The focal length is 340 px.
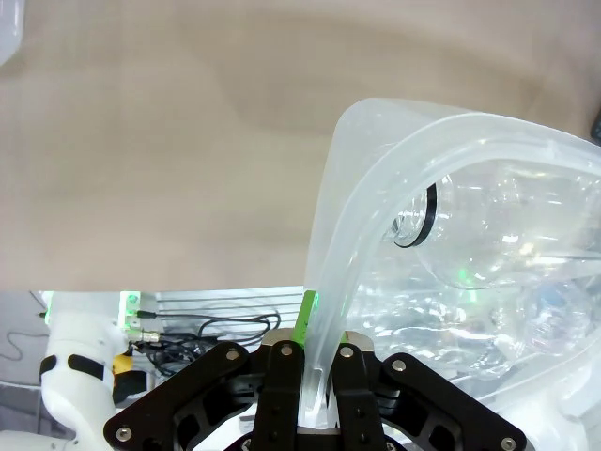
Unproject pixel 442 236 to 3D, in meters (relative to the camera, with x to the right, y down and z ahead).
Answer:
(0.096, 0.004, 0.216)

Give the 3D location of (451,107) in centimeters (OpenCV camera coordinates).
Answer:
(14.5, -11.8, 29.2)

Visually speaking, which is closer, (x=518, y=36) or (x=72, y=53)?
(x=72, y=53)

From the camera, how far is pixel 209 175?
0.948ft

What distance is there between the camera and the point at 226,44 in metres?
0.219

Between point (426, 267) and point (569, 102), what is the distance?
12.95 inches

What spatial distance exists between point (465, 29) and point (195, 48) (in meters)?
0.228

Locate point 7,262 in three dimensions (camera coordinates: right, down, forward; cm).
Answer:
(-34.1, 3.7, 28.8)

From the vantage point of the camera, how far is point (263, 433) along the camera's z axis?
0.075 metres

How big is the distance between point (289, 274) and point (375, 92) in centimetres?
22.7

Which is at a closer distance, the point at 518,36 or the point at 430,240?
the point at 430,240

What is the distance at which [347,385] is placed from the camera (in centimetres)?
9.4

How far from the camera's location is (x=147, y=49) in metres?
0.205

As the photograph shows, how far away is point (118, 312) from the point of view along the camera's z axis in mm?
488

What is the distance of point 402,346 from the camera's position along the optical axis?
0.774 ft

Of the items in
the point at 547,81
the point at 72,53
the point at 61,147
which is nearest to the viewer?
the point at 72,53

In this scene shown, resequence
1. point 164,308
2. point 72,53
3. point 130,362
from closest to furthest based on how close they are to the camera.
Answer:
point 72,53 → point 164,308 → point 130,362

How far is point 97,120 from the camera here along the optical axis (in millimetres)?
229

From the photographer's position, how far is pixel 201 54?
219mm

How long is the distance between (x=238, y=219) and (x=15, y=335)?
7.714 ft

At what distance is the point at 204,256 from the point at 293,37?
0.765 feet

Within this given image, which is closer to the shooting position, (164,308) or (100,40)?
(100,40)

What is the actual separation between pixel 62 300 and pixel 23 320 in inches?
70.31
